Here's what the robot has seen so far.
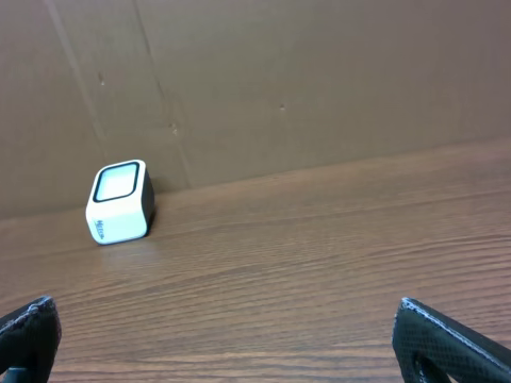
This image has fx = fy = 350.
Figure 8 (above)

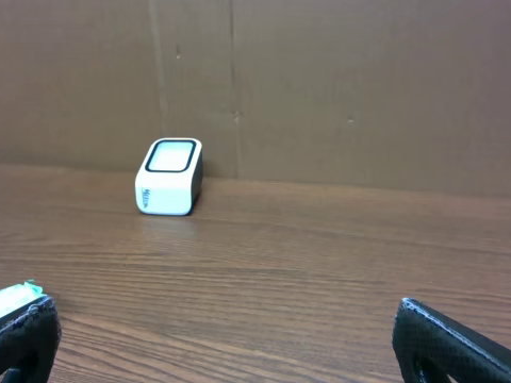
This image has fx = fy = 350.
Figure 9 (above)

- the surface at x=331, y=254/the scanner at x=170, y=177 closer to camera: the surface at x=331, y=254
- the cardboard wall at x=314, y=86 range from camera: 0.57 meters
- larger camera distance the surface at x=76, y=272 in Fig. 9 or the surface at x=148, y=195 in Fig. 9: the surface at x=148, y=195 in Fig. 9
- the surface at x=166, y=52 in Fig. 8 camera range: 0.56 meters
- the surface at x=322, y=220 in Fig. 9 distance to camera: 0.52 meters
